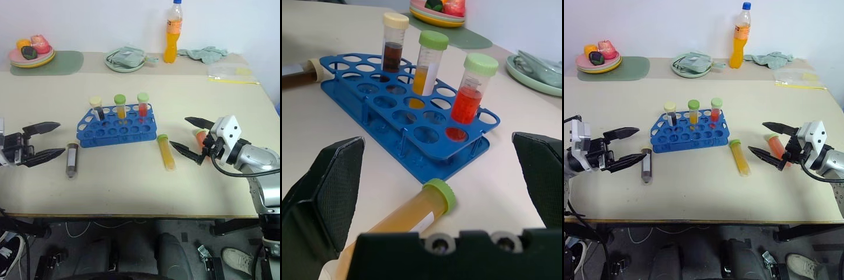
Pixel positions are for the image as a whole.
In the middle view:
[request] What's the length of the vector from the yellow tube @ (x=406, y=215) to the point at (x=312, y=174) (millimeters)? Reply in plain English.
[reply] The distance from the yellow tube @ (x=406, y=215) to the point at (x=312, y=174) is 138 millimeters.
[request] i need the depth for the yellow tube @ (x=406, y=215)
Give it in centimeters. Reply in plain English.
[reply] From the lens, the yellow tube @ (x=406, y=215) is about 19.3 centimeters away.
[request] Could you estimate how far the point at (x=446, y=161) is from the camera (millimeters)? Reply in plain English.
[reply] The camera is separated from the point at (x=446, y=161) by 275 millimeters.
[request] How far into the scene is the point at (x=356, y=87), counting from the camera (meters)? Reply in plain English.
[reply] Looking through the camera, the point at (x=356, y=87) is about 0.284 meters away.
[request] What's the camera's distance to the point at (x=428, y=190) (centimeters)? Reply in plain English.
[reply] The point at (x=428, y=190) is at a depth of 21.5 centimeters.
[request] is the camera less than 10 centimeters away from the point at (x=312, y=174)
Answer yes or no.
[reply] yes
